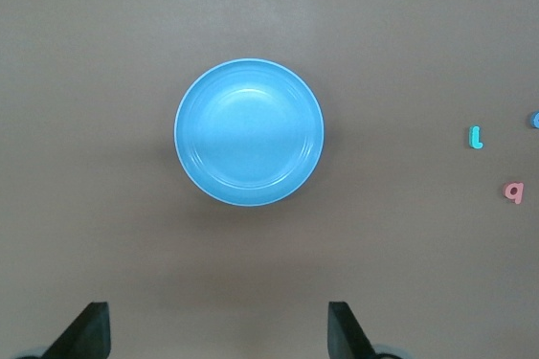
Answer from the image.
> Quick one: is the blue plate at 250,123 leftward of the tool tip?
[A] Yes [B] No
B
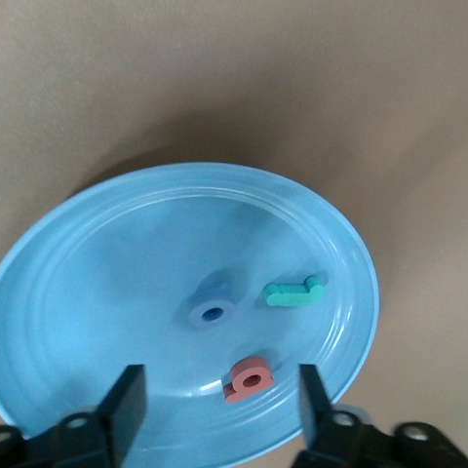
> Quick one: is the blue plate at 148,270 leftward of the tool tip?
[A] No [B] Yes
B
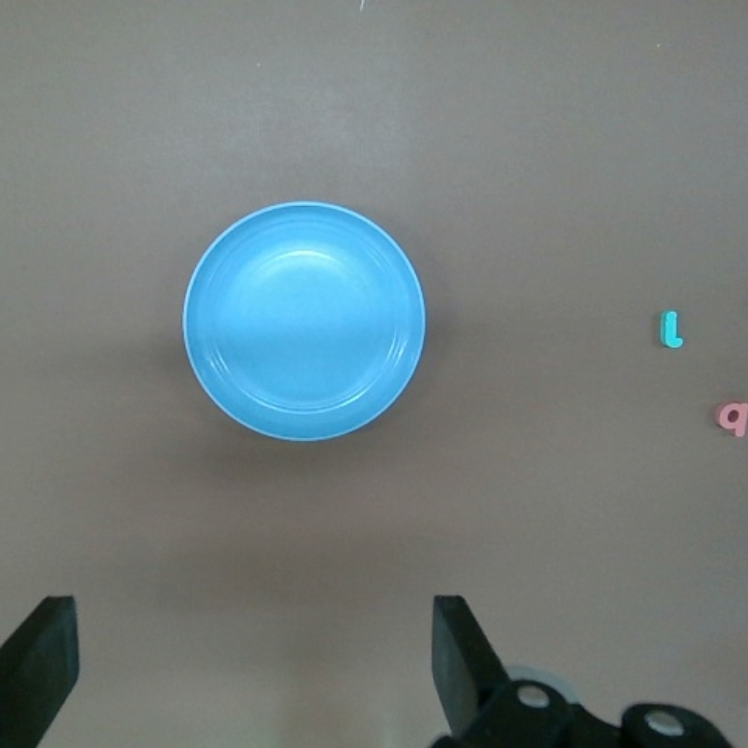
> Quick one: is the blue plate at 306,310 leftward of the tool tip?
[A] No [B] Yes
A
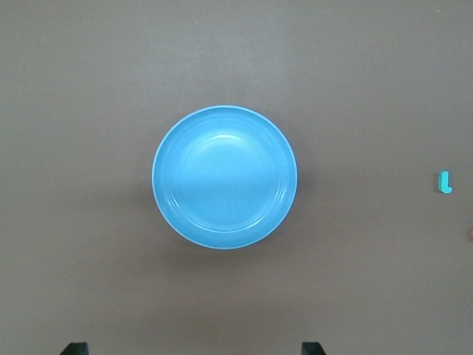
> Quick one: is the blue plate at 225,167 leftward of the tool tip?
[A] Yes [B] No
B
